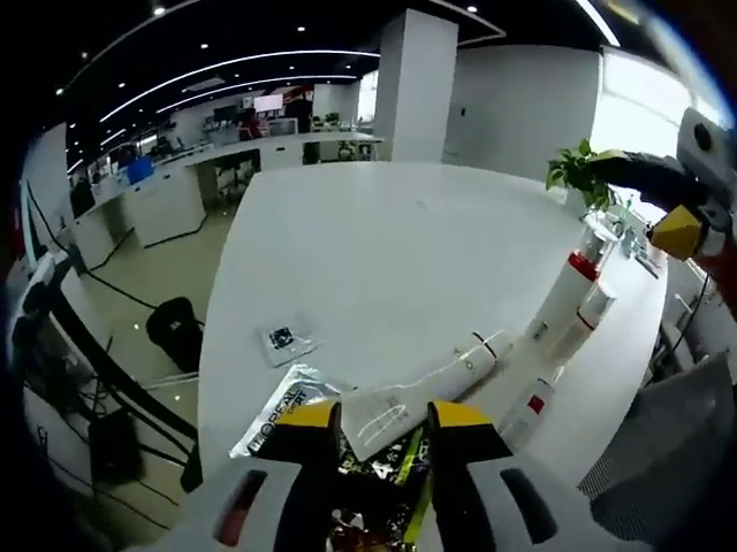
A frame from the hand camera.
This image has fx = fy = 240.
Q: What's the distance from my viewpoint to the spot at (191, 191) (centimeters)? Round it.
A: 168 cm
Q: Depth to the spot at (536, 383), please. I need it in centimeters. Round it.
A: 19 cm
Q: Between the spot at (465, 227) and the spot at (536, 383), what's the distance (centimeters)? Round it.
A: 38 cm
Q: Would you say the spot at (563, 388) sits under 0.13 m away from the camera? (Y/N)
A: N
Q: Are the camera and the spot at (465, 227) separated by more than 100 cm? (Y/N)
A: N
